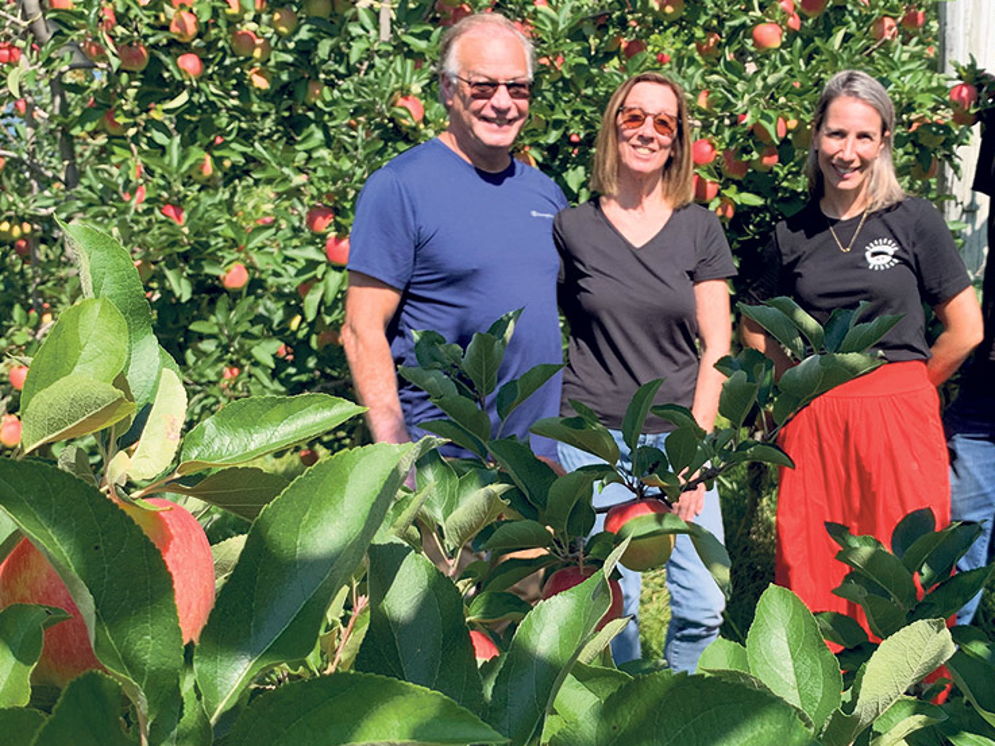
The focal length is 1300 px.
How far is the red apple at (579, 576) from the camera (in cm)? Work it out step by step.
Opposite edges: (552, 574), (622, 616)
Real span ≈ 6.6 cm
Span in pixels = √((622 − 552)² + (616 − 574)²) = 82 px
Distance = focal length × real span ÷ span in pixels = 1300 × 6.6 ÷ 82 = 104.6 cm
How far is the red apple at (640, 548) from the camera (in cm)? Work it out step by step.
Opposite edges: (641, 498), (641, 572)
Real span ≈ 6.4 cm
Span in pixels = 572 − 498 = 74 px
Distance = focal length × real span ÷ span in pixels = 1300 × 6.4 ÷ 74 = 112.4 cm
